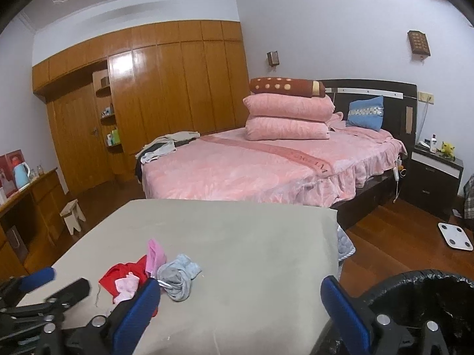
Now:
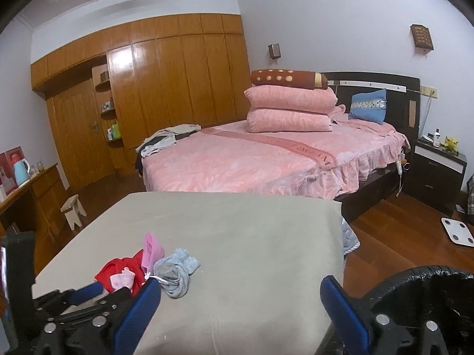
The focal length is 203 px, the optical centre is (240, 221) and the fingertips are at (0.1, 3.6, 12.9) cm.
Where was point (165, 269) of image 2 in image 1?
[168, 274]
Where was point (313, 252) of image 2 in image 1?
[310, 258]
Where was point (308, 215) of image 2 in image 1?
[305, 222]
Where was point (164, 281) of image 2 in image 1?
[168, 285]
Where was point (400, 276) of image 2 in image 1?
[393, 279]
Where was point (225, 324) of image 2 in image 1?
[227, 326]
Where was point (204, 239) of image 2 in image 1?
[205, 246]
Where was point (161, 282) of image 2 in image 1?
[164, 286]
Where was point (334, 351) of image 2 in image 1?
[328, 349]
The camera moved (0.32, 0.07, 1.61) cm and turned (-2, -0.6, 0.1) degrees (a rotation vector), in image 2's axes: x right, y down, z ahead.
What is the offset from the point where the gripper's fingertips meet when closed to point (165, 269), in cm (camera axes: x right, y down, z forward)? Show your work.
Same point in image 1: (168, 274)
Lens distortion: small
With the camera's turn undone = (168, 274) rotated by (2, 0.6, -0.1) degrees = (171, 266)
Parallax in x = 171 − 165 = 6 px, too small to triangulate
Estimated depth ≈ 21.9 cm
Right of the camera ≈ -8.8 cm
Down from the camera ≈ 5.6 cm
Offset = (right, down, depth) − fingertips = (-8.8, 5.6, 21.9) − (0.1, 3.6, 12.9) = (-8.9, 2.0, 9.0) cm
Would the fingertips close on that exact spot? no
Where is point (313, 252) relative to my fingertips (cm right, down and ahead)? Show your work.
Same point in image 1: (310, 258)
Lens distortion: small
With the camera's turn undone = (310, 258) rotated by (2, 0.6, -0.1) degrees = (312, 251)
Parallax in x = 312 − 313 = -1 px, too small to triangulate
Estimated depth ≈ 27.3 cm
Right of the camera ≈ 10.4 cm
Down from the camera ≈ 4.5 cm
Offset = (right, down, depth) − fingertips = (10.4, 4.5, 27.3) − (0.1, 3.6, 12.9) = (10.3, 0.9, 14.4) cm
Would the fingertips close on that exact spot? no
